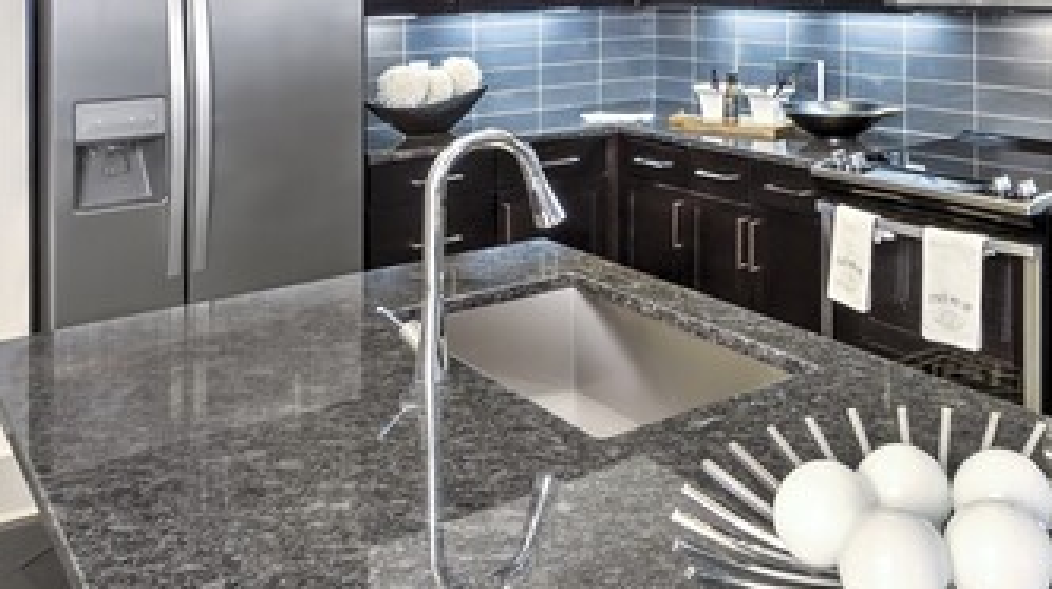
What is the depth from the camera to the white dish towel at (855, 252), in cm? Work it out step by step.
Opposite edges: (854, 207), (847, 308)
Actual size across the view ≈ 31.3 cm
Apparent size = √((854 - 847)² + (308 - 207)²) = 101 px
Focal length ≈ 1320 px
Distance = focal length · actual size / apparent size = 1320 · 31.3 / 101 = 409.1 cm
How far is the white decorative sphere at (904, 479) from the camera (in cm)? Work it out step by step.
Opposite edges: (858, 468), (951, 499)
Actual size across the view ≈ 9.9 cm
Apparent size = √((951 - 858)² + (499 - 468)²) = 98 px
Distance = focal length · actual size / apparent size = 1320 · 9.9 / 98 = 133.3 cm
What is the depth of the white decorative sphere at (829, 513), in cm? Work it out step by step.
Opposite edges: (851, 467), (793, 556)
Actual size across the view ≈ 10.4 cm
Apparent size = √((851 - 793)² + (556 - 467)²) = 106 px
Distance = focal length · actual size / apparent size = 1320 · 10.4 / 106 = 129.5 cm
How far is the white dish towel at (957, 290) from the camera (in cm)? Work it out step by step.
Opposite edges: (954, 230), (949, 347)
Actual size across the view ≈ 33.1 cm
Apparent size = √((954 - 949)² + (347 - 230)²) = 117 px
Distance = focal length · actual size / apparent size = 1320 · 33.1 / 117 = 373.4 cm
